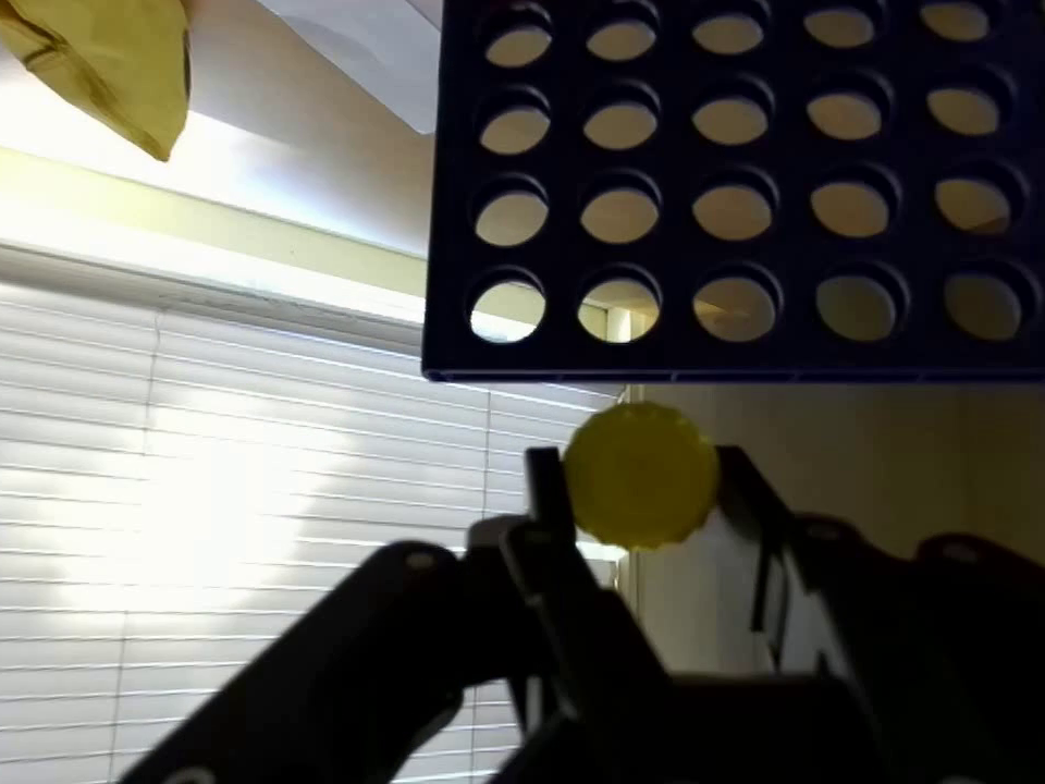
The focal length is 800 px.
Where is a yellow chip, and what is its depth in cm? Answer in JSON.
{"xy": [641, 476], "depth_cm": 15.8}
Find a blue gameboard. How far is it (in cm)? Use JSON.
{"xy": [788, 162], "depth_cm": 24.0}
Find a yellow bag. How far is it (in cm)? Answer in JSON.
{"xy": [119, 60], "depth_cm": 39.8}
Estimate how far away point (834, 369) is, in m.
0.223
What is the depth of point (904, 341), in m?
0.223
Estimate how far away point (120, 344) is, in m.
0.647
